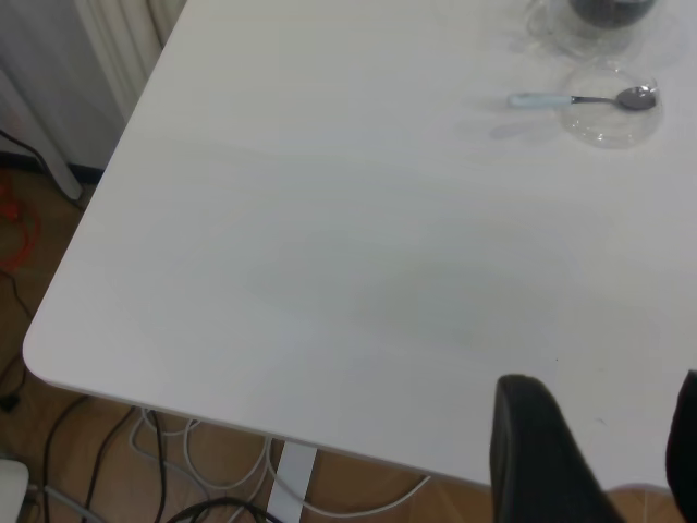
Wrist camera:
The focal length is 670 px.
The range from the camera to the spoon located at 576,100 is 22.7in.
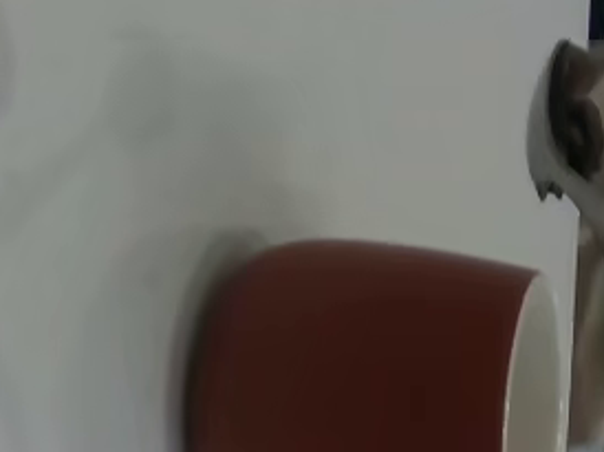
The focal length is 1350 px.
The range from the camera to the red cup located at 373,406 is 13.1in.
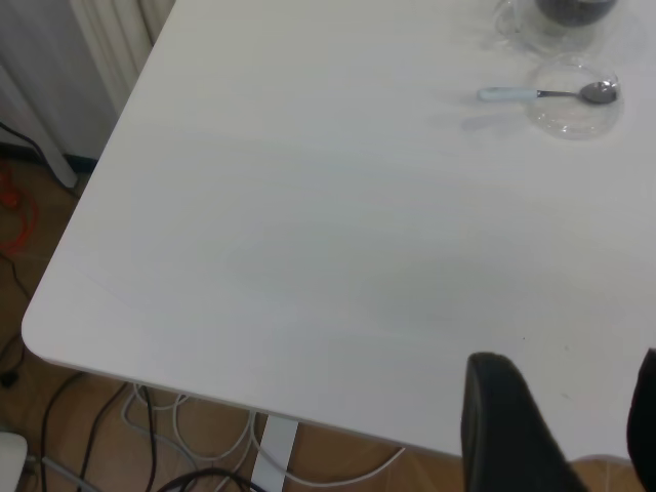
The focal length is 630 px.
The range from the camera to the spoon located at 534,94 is 22.6in.
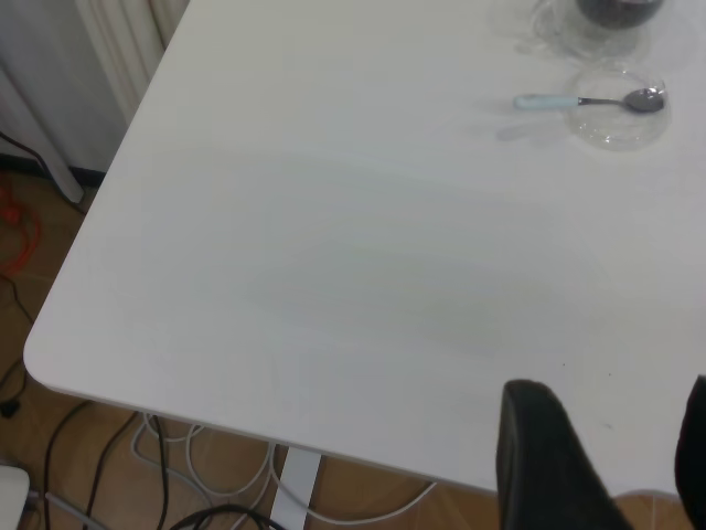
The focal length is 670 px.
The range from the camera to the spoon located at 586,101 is 22.8in.
